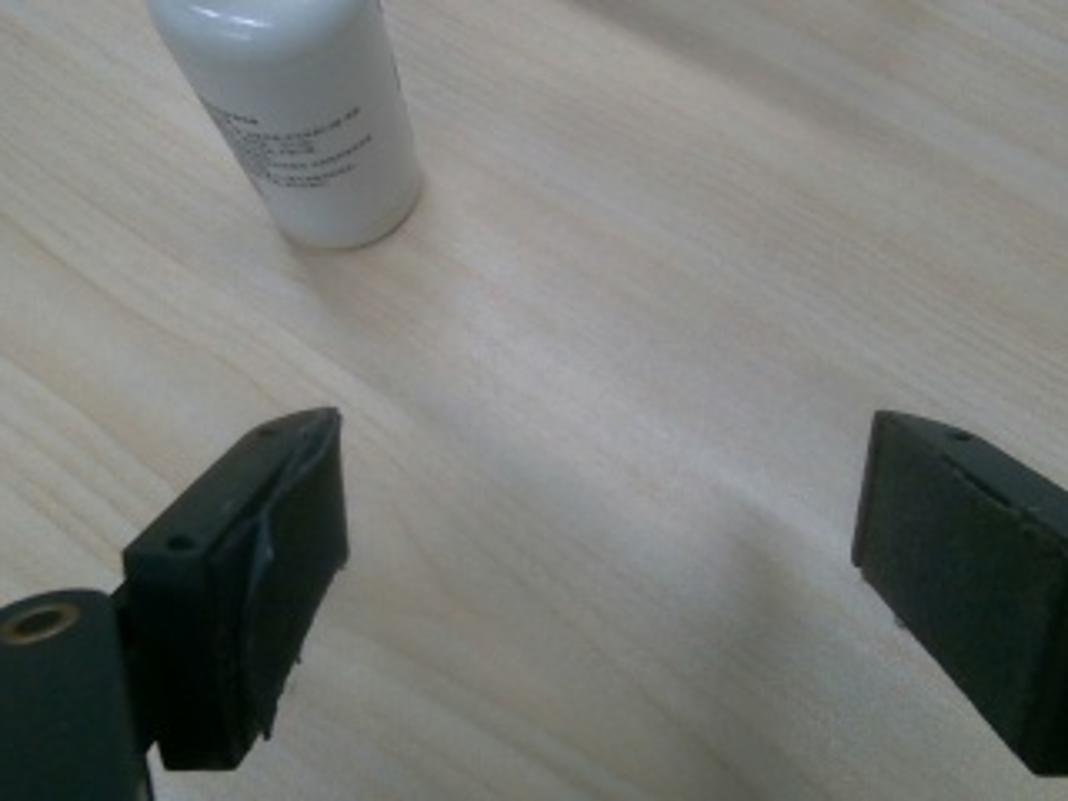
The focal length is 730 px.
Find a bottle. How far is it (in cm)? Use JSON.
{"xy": [312, 128], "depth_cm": 10.5}
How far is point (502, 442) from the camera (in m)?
0.127
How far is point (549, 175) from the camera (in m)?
0.143
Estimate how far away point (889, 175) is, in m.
0.141
